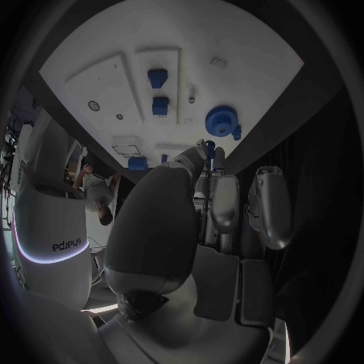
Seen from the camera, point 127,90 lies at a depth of 5 inches.
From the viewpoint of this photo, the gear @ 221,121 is 6 inches away.
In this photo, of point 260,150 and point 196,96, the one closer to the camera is point 196,96.
